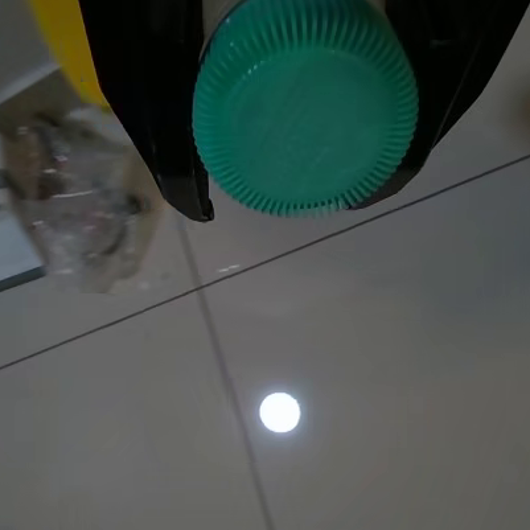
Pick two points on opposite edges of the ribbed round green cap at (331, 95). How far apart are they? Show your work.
Real span: about 2.9 cm
Opposite edges: (194, 95), (418, 95)
Apparent span = 418 - 194 = 224 px
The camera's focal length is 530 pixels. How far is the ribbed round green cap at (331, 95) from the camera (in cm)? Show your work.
Distance from the camera = focal length * real span / apparent span = 530 * 2.9 / 224 = 6.9 cm
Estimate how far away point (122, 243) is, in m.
0.70
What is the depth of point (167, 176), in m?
0.08
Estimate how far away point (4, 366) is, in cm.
77.9
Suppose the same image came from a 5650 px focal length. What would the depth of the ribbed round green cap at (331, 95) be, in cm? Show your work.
Distance from the camera = focal length * real span / apparent span = 5650 * 2.9 / 224 = 73.1 cm
